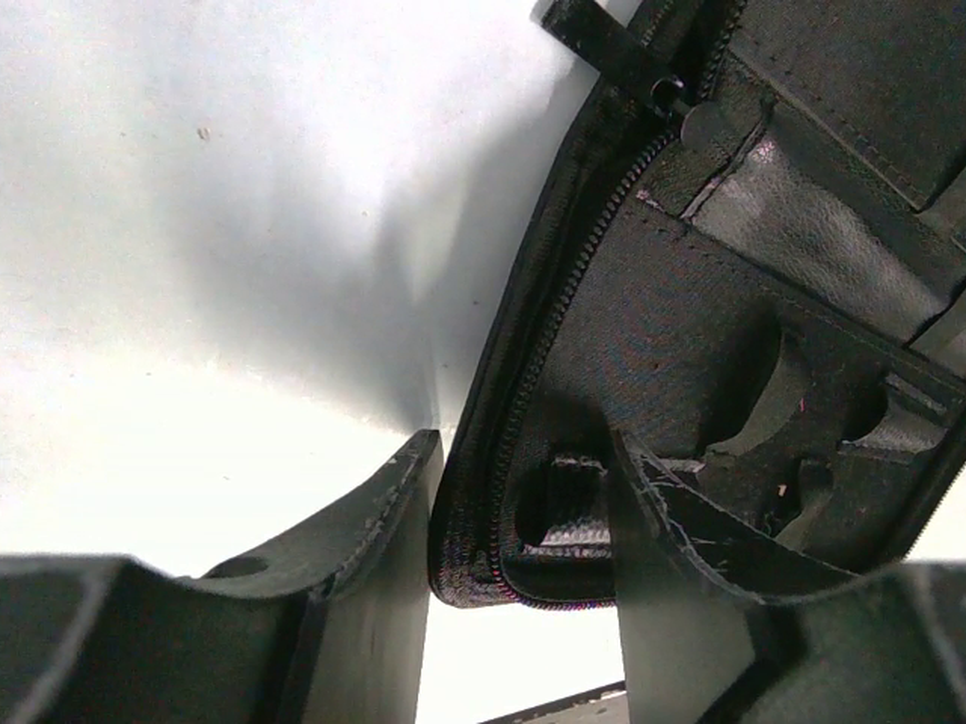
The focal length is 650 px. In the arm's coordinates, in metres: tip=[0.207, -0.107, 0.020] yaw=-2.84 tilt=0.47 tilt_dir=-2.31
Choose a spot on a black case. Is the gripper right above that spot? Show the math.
Black case: at (799, 282)
Going straight down, the gripper lands at: (527, 446)
Error right in the picture ~ 0.078 m
Error up in the picture ~ 0.023 m
Picture right, in the arm's axes = (cos(yaw), sin(yaw)) = (cos(-2.84), sin(-2.84)) = (-0.955, -0.297)
Picture up, in the arm's axes = (-sin(yaw), cos(yaw)) = (0.297, -0.955)
Move = error right * picture right + error up * picture up = 0.078 * (-0.955, -0.297) + 0.023 * (0.297, -0.955) = (-0.068, -0.045) m
New position = tip + move = (0.207, -0.107) + (-0.068, -0.045) = (0.139, -0.152) m
Length of the move = sqrt((-0.068)**2 + (-0.045)**2) = 0.082 m
Lined up (within 0.02 m)? 0.082 >= 0.02, so no
